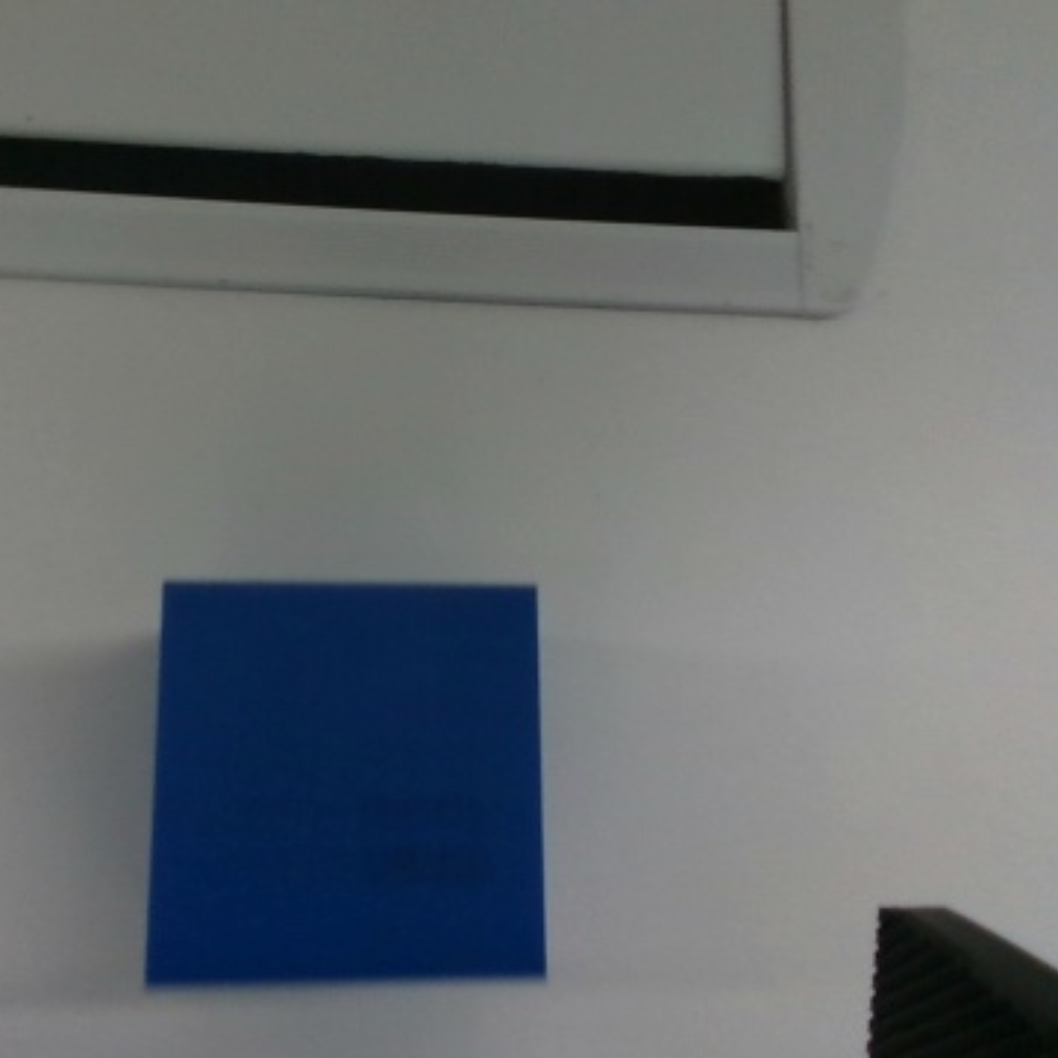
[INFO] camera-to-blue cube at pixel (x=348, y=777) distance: 180 mm
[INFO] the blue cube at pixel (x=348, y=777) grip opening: 52 mm
